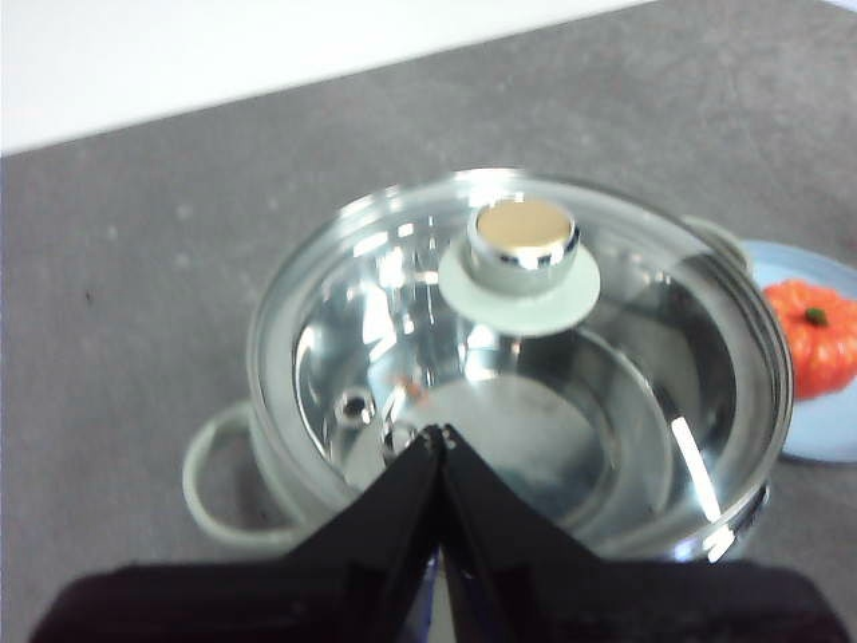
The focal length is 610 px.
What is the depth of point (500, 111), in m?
0.69
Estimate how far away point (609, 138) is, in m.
0.65
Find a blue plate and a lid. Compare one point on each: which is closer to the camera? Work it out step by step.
Blue plate: at (822, 432), depth ≈ 39.2 cm
Lid: at (630, 411), depth ≈ 35.5 cm
Compare the depths: 35.5 < 39.2
Closer: lid
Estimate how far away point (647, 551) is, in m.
0.21
